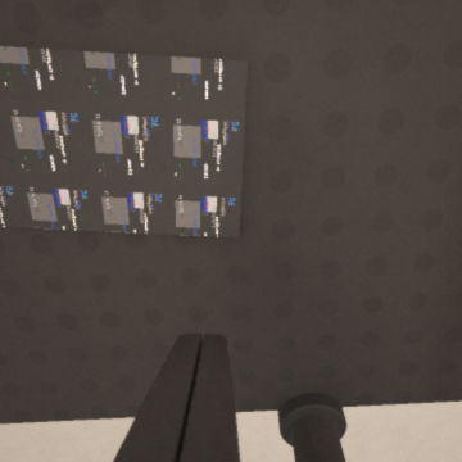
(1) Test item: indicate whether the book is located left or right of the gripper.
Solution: left
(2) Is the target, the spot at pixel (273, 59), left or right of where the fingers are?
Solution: right
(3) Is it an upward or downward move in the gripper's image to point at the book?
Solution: up
